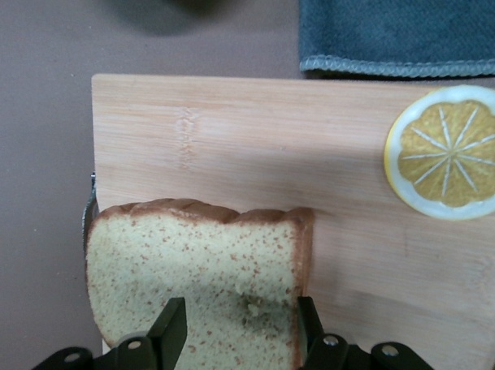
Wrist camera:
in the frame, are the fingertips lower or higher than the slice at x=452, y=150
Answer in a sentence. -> The fingertips are lower in the frame.
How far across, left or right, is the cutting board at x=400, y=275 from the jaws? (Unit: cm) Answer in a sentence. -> I'd say 8.0 cm to the right.
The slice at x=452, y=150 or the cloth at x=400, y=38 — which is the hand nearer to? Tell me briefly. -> closer: the slice
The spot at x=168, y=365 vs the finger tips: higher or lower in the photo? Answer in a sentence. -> The spot at x=168, y=365 is lower in the photo.
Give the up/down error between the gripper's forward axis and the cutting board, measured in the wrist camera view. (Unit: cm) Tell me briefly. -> Target offset 2.1 cm up.
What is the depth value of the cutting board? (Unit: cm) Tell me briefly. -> Close to 15.7 cm.
